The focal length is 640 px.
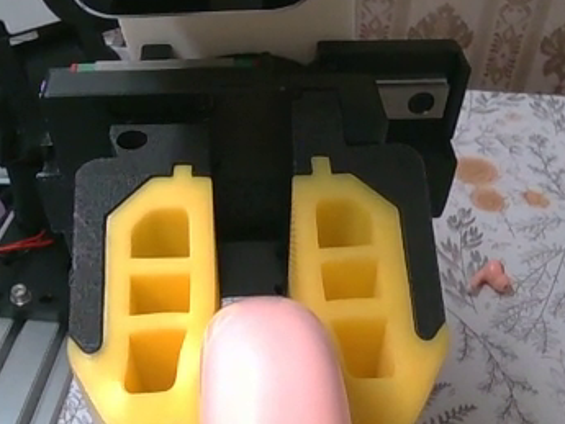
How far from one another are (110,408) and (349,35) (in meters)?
0.099

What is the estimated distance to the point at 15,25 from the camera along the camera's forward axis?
0.356 metres

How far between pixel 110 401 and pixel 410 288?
0.056 m

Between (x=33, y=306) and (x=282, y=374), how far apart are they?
0.355 metres

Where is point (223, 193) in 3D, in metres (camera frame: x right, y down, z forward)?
(-0.014, -0.004, 0.155)

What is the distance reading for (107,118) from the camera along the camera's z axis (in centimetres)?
14.0

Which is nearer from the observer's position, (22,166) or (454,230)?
(22,166)

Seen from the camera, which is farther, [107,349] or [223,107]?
[223,107]

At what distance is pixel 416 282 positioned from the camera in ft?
0.378

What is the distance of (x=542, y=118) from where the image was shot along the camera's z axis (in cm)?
62.0

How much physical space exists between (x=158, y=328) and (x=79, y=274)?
1.8 centimetres

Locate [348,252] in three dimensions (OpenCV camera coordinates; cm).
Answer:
(1.2, 0.8, 11.8)

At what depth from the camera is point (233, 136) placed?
0.144 metres

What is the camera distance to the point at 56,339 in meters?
0.390

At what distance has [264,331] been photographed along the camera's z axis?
85 mm

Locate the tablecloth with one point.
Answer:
(544, 334)

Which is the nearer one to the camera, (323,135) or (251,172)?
(323,135)

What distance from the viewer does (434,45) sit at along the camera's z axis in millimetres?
153
